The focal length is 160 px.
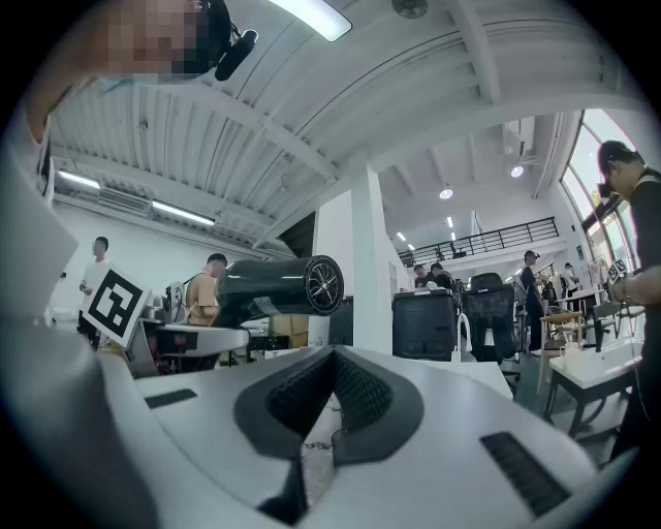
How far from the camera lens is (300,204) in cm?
221.6

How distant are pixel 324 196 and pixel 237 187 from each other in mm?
1420

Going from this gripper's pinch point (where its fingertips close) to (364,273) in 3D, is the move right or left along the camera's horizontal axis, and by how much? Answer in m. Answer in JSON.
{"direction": "right", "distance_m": 0.249}

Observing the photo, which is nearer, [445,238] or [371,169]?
[371,169]

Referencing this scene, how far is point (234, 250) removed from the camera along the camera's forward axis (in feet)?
11.827

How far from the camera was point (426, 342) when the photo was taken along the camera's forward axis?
1093mm

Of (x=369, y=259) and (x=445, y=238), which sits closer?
(x=369, y=259)

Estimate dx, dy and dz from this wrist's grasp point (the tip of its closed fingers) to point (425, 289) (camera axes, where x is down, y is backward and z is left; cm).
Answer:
(13.8, -106.9, -77.1)

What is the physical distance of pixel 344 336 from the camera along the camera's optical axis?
5.226ft

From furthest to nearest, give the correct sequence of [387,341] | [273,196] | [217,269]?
[273,196] → [217,269] → [387,341]

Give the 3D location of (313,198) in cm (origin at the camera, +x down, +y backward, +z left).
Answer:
(-94.2, -205.7, 26.2)

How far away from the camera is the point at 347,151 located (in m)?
1.580

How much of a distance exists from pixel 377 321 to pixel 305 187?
203.5cm

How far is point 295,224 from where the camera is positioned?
2853mm

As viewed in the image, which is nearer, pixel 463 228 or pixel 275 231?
pixel 275 231

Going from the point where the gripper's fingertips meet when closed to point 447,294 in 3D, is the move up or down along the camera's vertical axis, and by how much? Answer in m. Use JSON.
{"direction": "down", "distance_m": 0.179}

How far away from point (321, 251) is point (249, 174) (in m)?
1.514

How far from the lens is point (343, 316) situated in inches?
65.32

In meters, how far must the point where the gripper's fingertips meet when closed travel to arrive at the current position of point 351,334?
1.590

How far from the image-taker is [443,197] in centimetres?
483.5

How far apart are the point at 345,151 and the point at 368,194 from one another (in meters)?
0.766

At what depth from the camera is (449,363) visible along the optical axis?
0.751m

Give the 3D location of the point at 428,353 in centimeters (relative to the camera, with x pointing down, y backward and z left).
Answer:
(70.8, -105.8, -77.7)

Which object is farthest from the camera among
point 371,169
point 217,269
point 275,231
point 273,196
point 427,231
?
point 427,231

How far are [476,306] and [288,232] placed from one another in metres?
3.152

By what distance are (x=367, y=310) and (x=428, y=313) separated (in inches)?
21.74

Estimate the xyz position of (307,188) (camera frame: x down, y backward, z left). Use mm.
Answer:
(-1138, -2119, 365)
